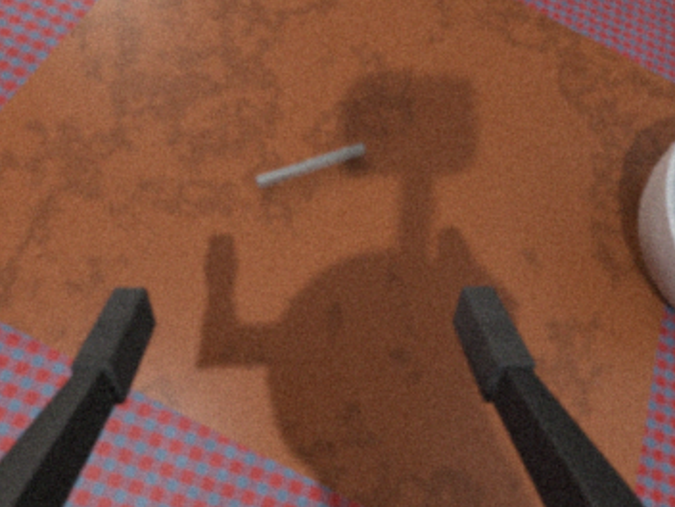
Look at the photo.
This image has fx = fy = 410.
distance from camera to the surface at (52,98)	18.7 centimeters
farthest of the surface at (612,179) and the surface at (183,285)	the surface at (612,179)
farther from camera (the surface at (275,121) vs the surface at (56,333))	the surface at (275,121)
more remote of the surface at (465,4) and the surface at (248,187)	the surface at (465,4)
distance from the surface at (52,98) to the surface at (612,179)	31.6 centimeters
